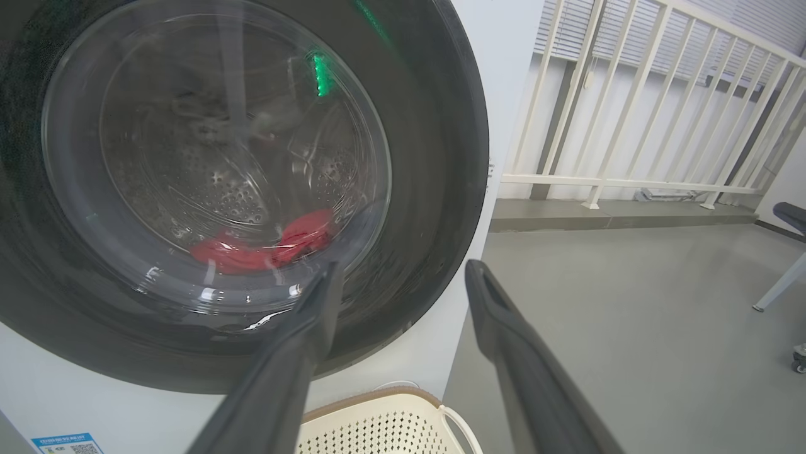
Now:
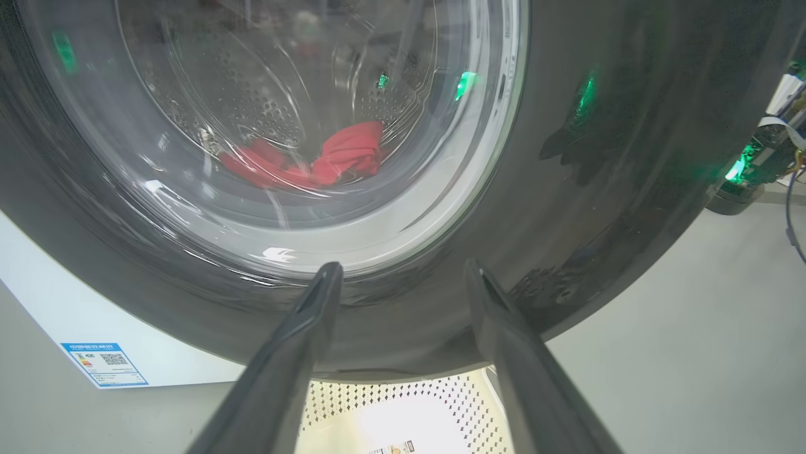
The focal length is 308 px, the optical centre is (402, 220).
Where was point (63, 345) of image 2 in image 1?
[33, 441]
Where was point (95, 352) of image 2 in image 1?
[65, 444]
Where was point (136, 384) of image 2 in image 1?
out of view
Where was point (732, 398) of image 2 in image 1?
[678, 414]
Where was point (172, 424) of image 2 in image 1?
out of view
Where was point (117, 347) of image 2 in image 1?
[88, 436]
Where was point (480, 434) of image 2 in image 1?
out of view
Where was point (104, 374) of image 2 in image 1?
out of view
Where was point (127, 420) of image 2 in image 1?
out of view
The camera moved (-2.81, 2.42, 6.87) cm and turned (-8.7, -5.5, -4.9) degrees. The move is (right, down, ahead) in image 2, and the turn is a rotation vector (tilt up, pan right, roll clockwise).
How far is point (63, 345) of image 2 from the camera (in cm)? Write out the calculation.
In image 1: (33, 441)
Lens distortion: too large to triangulate
Depth ≈ 36.1 cm
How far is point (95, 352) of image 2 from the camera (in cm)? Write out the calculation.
In image 1: (65, 444)
Lens distortion: too large to triangulate
Depth ≈ 37.6 cm
